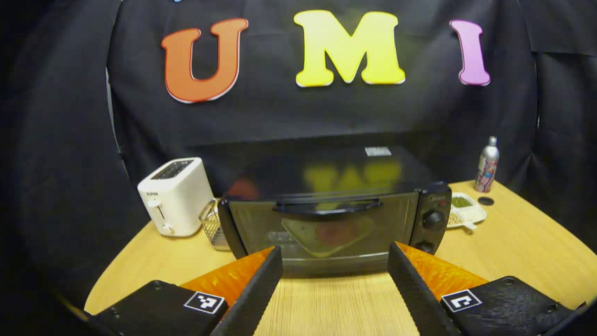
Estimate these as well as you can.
Going straight from the white toaster @ column 175, row 195 to the black electric oven @ column 330, row 220 covers 13.5 inches.
Going straight from the point at column 284, row 132 to the point at column 339, row 44 covers 13.5 inches.
Going straight from the point at column 507, row 46 to the point at column 321, row 277 covers 42.6 inches.
Going straight from the point at column 293, row 194 to the point at column 328, row 104 covers 16.6 inches.
The photo places the white toaster @ column 175, row 195 at a depth of 16.9 inches.
The estimated depth of the black electric oven @ column 330, row 220 from the camera is 10.7 inches.
When the point at column 321, row 277 and the point at column 507, row 46 are compared by camera distance, the farther is the point at column 507, row 46.
